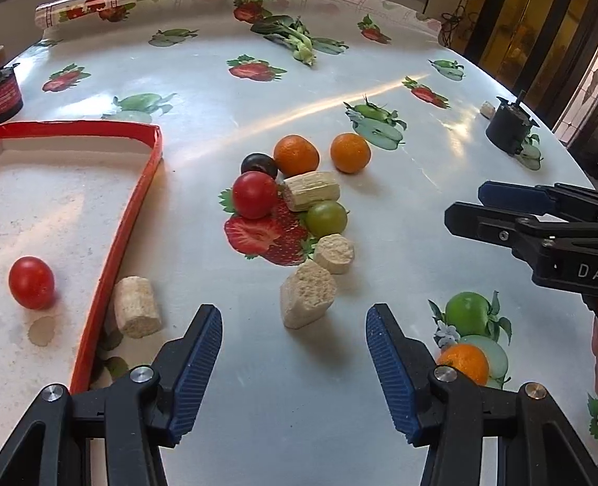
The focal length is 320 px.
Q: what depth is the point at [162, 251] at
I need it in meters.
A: 0.197 m
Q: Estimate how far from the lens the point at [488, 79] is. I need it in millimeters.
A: 489 mm
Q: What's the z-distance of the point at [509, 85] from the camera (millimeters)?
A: 1124 mm
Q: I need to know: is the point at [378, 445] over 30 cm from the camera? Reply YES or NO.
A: NO
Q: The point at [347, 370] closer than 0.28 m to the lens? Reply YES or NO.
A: YES
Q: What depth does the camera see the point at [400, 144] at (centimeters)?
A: 32.6 cm
